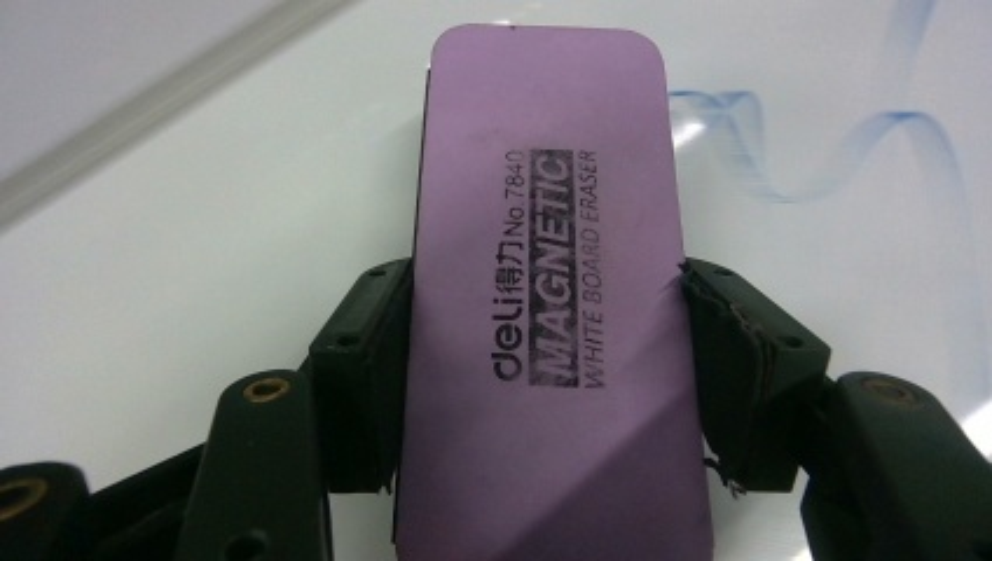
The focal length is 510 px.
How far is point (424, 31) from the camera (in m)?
0.156
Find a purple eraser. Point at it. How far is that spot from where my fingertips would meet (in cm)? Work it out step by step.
Where the fingertips would meet: pixel (542, 310), depth ≈ 11.2 cm
Purple eraser: pixel (553, 473), depth ≈ 7.6 cm
Forward = object depth − fingertip depth = 7.6 − 11.2 = -3.6 cm
Right of the fingertips ≈ -0.2 cm
Down from the fingertips ≈ 2.2 cm
Straight-line distance = √(forward² + right² + down²) = √((-3.6)² + (-0.2)² + 2.2²) = 4.2 cm
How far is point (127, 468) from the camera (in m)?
0.123
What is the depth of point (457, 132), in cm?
9.1
